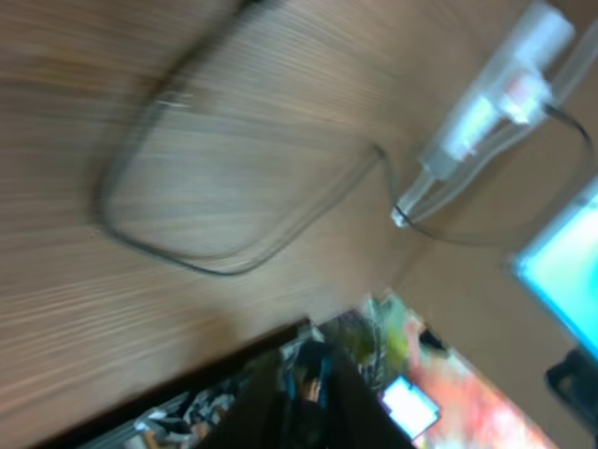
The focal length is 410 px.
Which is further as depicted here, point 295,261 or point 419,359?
point 419,359

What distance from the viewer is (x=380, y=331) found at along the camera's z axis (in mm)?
2615

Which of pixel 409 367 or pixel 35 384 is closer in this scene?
pixel 35 384

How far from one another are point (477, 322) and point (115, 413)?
2.437 feet

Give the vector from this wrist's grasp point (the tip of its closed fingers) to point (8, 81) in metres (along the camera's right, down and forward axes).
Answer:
(-0.106, -0.085, 0.050)

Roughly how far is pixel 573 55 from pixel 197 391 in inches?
27.18

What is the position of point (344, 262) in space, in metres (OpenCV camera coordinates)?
(0.065, 0.054, 0.571)

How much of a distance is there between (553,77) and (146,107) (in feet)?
2.05

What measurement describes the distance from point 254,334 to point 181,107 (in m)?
0.40

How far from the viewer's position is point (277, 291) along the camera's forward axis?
477mm

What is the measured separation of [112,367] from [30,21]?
0.29 m

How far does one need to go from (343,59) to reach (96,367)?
0.30 metres

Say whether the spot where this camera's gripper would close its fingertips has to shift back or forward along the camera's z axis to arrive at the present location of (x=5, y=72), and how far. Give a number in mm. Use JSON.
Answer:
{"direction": "forward", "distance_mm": 48}

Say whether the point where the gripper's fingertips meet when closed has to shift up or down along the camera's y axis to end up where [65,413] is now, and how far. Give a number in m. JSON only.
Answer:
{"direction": "down", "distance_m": 0.130}

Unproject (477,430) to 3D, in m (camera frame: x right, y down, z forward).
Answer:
(1.063, 1.225, 2.336)

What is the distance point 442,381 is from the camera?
242.4 centimetres

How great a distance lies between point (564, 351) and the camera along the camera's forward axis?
780mm

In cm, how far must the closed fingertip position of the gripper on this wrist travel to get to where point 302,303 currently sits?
49.8

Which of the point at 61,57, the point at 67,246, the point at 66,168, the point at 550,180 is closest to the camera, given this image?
the point at 61,57

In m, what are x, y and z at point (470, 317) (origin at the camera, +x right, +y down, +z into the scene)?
(0.383, 0.207, 0.884)

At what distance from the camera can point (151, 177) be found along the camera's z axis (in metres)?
0.22

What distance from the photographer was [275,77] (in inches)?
8.95

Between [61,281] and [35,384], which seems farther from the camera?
[35,384]

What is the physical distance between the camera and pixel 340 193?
15.58 inches

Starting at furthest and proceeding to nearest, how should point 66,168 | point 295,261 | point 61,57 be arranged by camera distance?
point 295,261 > point 66,168 > point 61,57

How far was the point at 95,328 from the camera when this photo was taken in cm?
29.0

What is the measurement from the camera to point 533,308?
0.81m
